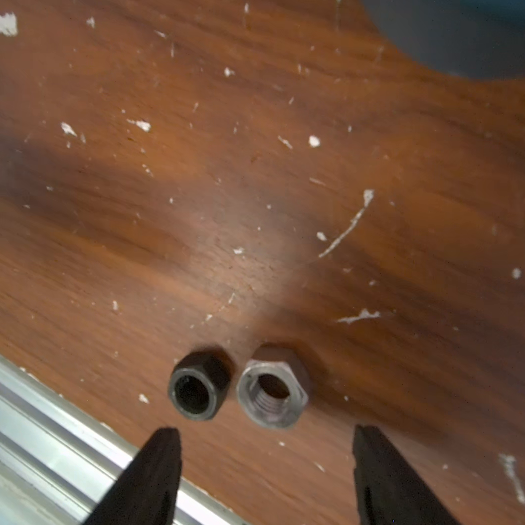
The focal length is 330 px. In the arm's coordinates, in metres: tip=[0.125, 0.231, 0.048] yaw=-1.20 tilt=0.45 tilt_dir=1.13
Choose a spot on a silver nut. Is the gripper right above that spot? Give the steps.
Silver nut: pixel (270, 393)
Spot straight below the gripper: (290, 404)
Offset right in the picture: about -0.009 m
Offset up in the picture: about -0.002 m
Picture right, in the arm's axes = (cos(yaw), sin(yaw)) = (cos(-1.20), sin(-1.20)) = (0.362, -0.932)
Picture up, in the arm's axes = (-sin(yaw), cos(yaw)) = (0.932, 0.362)
Move = offset right * picture right + offset up * picture up = -0.009 * (0.362, -0.932) + (-0.002) * (0.932, 0.362) = (-0.005, 0.008) m
Goal = tip + move = (0.125, 0.231) + (-0.005, 0.008) = (0.120, 0.239) m
Distance to move = sqrt((-0.005)^2 + 0.008^2) = 0.009 m
Lined up (within 0.02 m)? 0.009 < 0.02, so yes
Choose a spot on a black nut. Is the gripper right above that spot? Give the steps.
Black nut: pixel (199, 391)
Spot straight below the gripper: (290, 404)
Offset right in the picture: about -0.038 m
Offset up in the picture: about -0.004 m
Picture right, in the arm's axes = (cos(yaw), sin(yaw)) = (cos(-1.20), sin(-1.20)) = (0.362, -0.932)
Picture up, in the arm's axes = (-sin(yaw), cos(yaw)) = (0.932, 0.362)
Move = offset right * picture right + offset up * picture up = -0.038 * (0.362, -0.932) + (-0.004) * (0.932, 0.362) = (-0.017, 0.034) m
Goal = tip + move = (0.125, 0.231) + (-0.017, 0.034) = (0.108, 0.265) m
Distance to move = sqrt((-0.017)^2 + 0.034^2) = 0.038 m
Lined up (within 0.02 m)? 0.038 >= 0.02, so no
